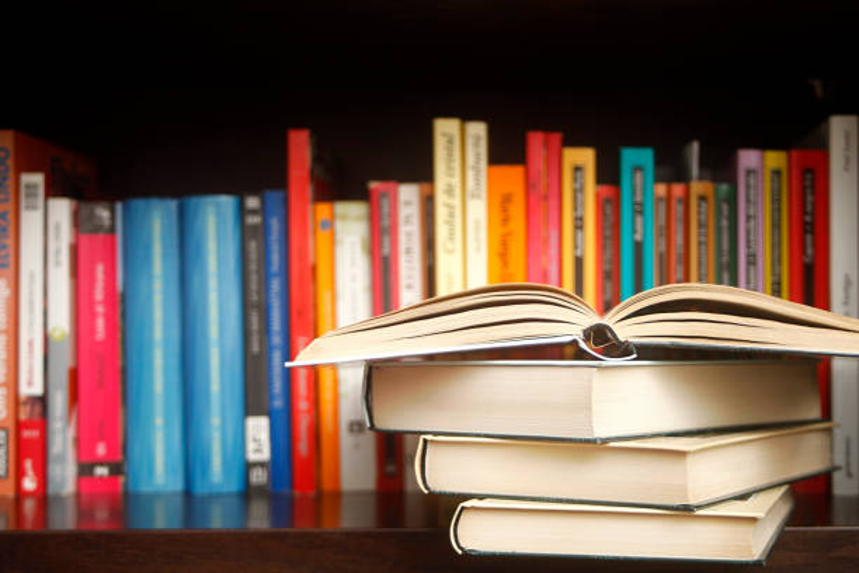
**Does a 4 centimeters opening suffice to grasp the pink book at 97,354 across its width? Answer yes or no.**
Yes.

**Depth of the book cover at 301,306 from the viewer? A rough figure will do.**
Looks like 72 centimeters.

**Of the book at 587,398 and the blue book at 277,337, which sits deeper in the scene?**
It would be the blue book.

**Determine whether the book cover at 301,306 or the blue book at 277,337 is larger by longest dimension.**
The book cover.

